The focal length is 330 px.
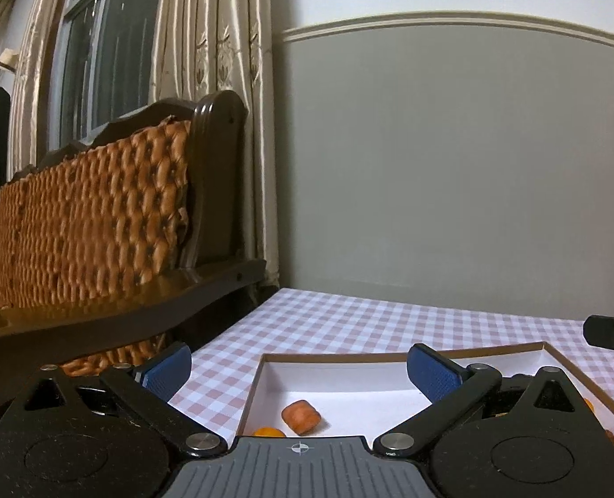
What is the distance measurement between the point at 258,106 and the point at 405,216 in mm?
357

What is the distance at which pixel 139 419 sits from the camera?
0.212ft

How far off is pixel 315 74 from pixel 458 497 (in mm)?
697

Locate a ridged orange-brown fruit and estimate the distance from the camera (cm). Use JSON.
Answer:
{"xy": [300, 415], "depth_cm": 25.2}

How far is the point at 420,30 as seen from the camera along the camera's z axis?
1.660 ft

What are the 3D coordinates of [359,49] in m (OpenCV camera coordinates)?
(0.104, -0.396, 0.563)

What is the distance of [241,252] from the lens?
0.66m

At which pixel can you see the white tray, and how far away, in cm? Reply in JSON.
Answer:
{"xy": [336, 361], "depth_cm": 31.1}

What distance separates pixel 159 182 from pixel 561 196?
73.4 centimetres

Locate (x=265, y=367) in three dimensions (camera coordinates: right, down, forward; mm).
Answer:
(-41, 116, 307)

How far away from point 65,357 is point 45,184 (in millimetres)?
897

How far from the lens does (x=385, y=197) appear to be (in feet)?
1.98

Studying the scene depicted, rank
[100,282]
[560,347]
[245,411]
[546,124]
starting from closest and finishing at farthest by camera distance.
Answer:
[245,411] → [560,347] → [546,124] → [100,282]

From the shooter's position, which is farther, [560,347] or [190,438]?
[560,347]

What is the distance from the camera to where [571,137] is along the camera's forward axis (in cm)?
42.6

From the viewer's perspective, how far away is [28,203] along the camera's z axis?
895mm

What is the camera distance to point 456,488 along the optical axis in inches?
1.62

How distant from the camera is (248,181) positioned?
0.64 metres

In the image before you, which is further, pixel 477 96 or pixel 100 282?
pixel 100 282
